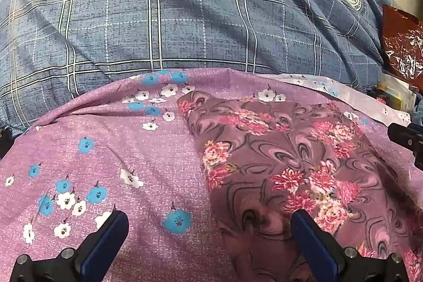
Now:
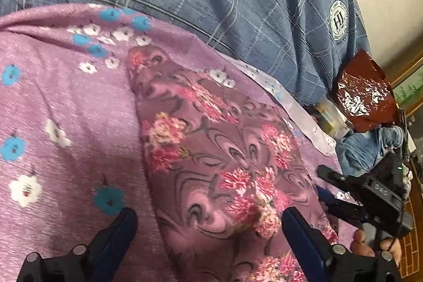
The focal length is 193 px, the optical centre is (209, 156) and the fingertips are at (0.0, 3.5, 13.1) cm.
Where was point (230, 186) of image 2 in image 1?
[281, 187]
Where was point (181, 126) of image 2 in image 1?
[225, 147]
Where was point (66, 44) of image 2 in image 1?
[125, 113]
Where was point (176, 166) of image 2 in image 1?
[227, 180]
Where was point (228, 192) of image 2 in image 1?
[279, 193]
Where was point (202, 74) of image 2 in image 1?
[245, 99]
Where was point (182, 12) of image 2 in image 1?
[209, 54]
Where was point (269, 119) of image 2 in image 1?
[323, 116]
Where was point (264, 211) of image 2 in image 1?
[323, 204]
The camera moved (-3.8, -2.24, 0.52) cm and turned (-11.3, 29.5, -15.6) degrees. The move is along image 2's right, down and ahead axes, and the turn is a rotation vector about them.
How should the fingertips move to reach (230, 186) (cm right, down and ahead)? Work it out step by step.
Same point in image 1: (281, 187)
Lens distortion: small
Without the rotation = (281, 187) rotated by (11.3, -29.5, 15.6) degrees = (174, 152)
Shift in x = 174 - 230 = -56 px
Pixels from centre = 174 - 209 = -35 px
Depth = (focal length · move right - pixels from centre · move ahead) / shift = (193 · (-3.8) - (-35) · 0.52) / (-56) = (-733.4 - (-18.2)) / (-56) = -715.2 / (-56) = 12.8 cm
Right of the camera ≈ 1.5 cm
Down from the camera ≈ 2.1 cm
From the fingertips = (right, down, depth) - fingertips = (1.5, 2.1, 12.8) - (0.0, 3.5, 13.1) = (1.5, -1.4, -0.3) cm
If I closed now, would that point be between the fingertips? maybe
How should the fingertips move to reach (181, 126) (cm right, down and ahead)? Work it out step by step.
Same point in image 1: (225, 147)
Lens distortion: small
Without the rotation = (225, 147) rotated by (11.3, -29.5, 15.6) degrees = (128, 95)
Shift in x = 128 - 181 = -53 px
Pixels from centre = 128 - 209 = -81 px
Depth = (focal length · move right - pixels from centre · move ahead) / shift = (193 · (-3.8) - (-81) · 0.52) / (-53) = (-733.4 - (-42.12)) / (-53) = -691.28 / (-53) = 13.0 cm
Right of the camera = (x - centre x) · depth / focal length = (181 - 209) · 13.0 / 193 = -1.9 cm
Down from the camera = (y - centre y) · depth / focal length = (126 - 156) · 13.0 / 193 = -2.0 cm
From the fingertips = (right, down, depth) - fingertips = (-1.9, -2.0, 13.0) - (0.0, 3.5, 13.1) = (-1.9, -5.5, -0.1) cm
If I closed now, would that point be between the fingertips? no
